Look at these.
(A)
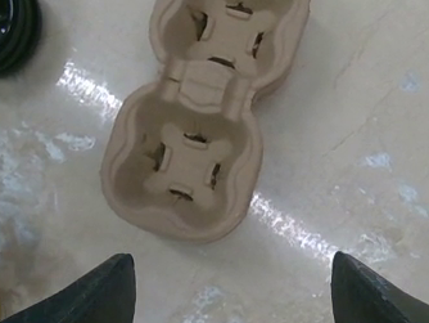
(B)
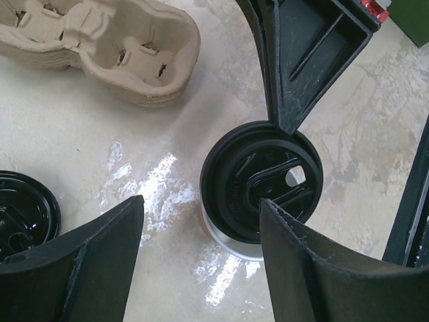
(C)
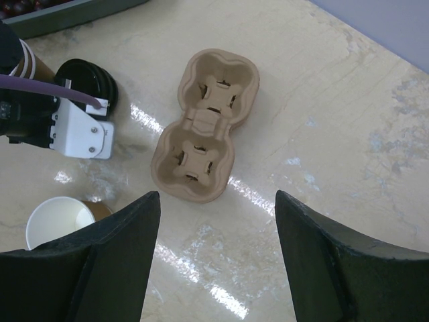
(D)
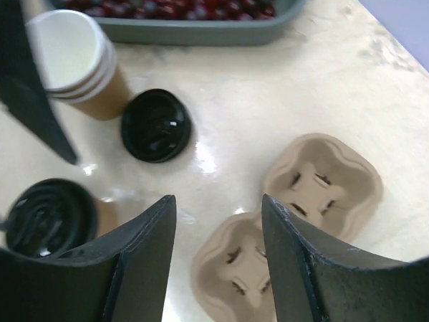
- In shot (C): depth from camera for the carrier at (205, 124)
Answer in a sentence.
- The camera is separated from the carrier at (205, 124) by 35.9 cm.
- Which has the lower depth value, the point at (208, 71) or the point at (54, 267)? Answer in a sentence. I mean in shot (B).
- Between the point at (208, 71) and the point at (54, 267), the one that comes first in depth is the point at (54, 267).
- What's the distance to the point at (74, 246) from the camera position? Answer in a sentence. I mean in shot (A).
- In camera coordinates, the point at (74, 246) has a depth of 41.7 cm.
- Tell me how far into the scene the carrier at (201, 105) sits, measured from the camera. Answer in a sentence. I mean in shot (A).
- The camera depth at the carrier at (201, 105) is 35.8 cm.
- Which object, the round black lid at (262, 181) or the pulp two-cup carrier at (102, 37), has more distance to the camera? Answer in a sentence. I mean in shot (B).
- When the round black lid at (262, 181) and the pulp two-cup carrier at (102, 37) are compared by camera distance, the farther is the pulp two-cup carrier.
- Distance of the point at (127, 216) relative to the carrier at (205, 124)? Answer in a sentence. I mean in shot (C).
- The direct distance between the carrier at (205, 124) and the point at (127, 216) works out to 26.7 cm.
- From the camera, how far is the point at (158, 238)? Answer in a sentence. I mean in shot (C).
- The z-distance from the camera to the point at (158, 238) is 41.2 cm.
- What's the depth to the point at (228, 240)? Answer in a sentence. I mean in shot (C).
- The estimated depth of the point at (228, 240) from the camera is 41.0 cm.
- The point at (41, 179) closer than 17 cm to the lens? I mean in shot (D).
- No.
